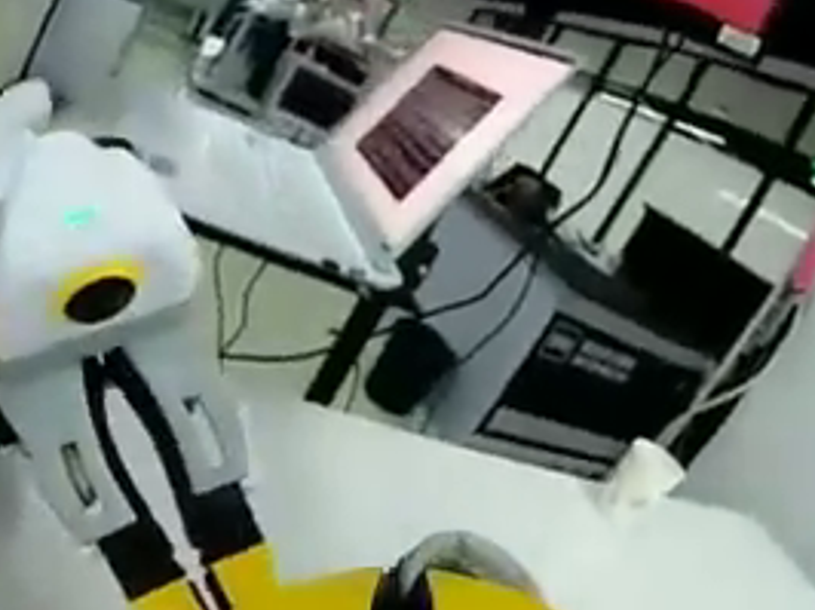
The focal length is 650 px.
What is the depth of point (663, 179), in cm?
419.3
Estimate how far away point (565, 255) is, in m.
2.632
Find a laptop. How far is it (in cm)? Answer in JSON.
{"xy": [341, 203], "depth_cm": 64.8}
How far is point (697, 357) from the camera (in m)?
2.455
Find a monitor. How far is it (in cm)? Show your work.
Location: (424, 133)
Edges: (357, 204), (512, 39)
Span in the image = √((512 - 357)² + (204 - 39)²) = 226 px
Actual span ≈ 22.6 cm
Distance from the camera = focal length · actual span / span in the image = 650 · 22.6 / 226 = 65.0 cm
